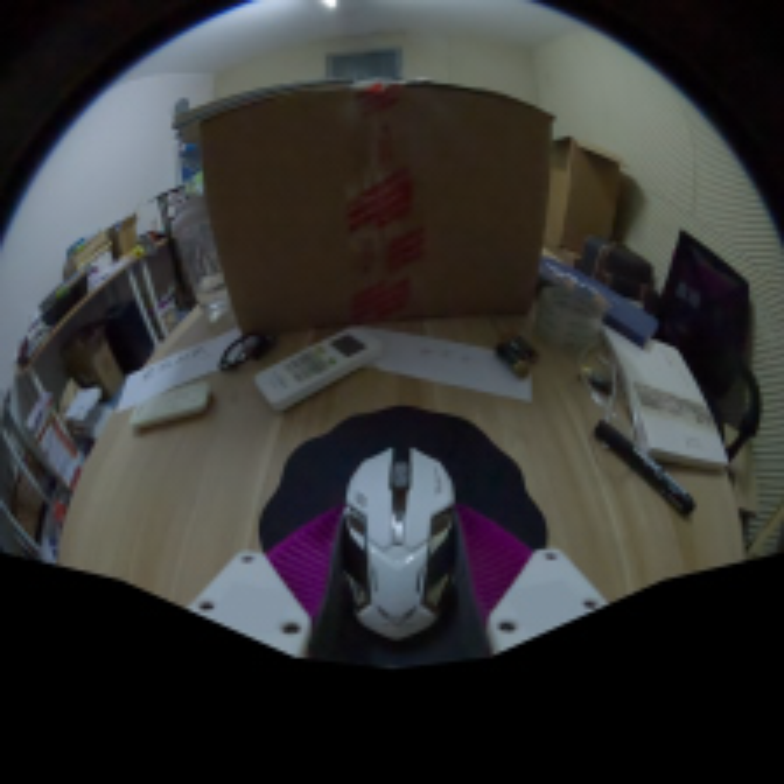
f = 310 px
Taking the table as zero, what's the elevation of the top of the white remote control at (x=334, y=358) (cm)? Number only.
1.9
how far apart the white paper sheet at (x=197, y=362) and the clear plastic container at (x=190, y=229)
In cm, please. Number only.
21.1
